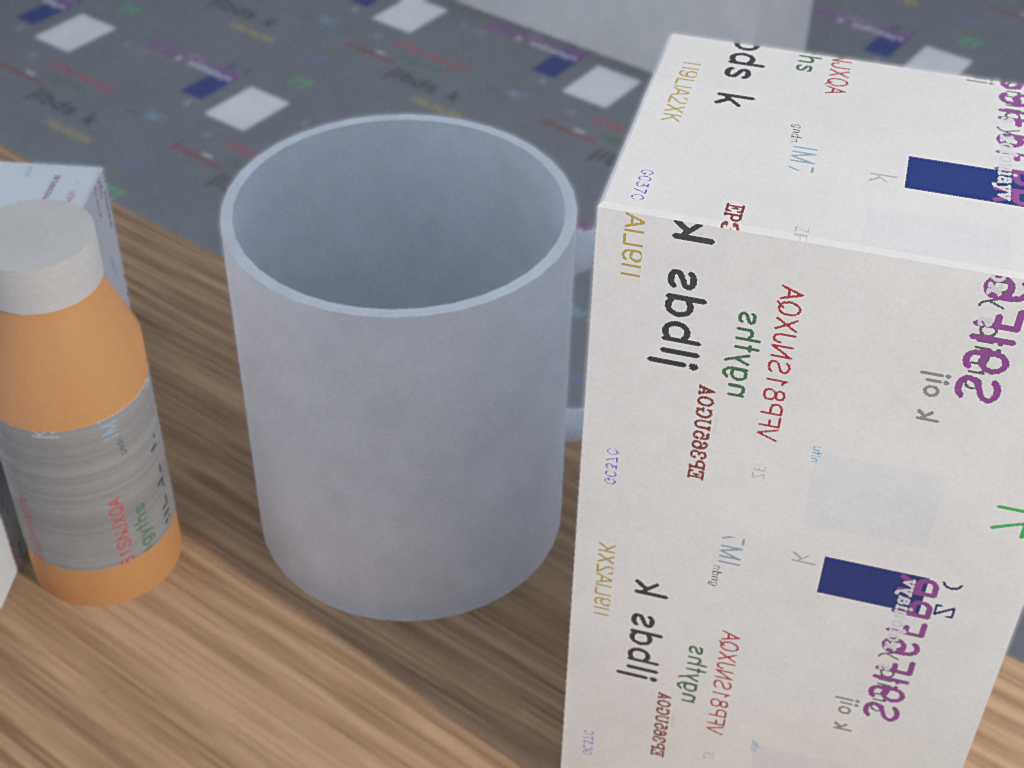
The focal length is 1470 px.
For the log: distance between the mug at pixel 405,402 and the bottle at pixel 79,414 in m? 0.083
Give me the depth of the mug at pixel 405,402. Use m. 0.358
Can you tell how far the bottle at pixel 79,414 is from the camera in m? 0.369
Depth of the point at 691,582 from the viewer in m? 0.308
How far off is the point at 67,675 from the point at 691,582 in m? 0.184
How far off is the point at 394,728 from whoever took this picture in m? 0.385
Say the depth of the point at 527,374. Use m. 0.371
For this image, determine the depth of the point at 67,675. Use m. 0.396
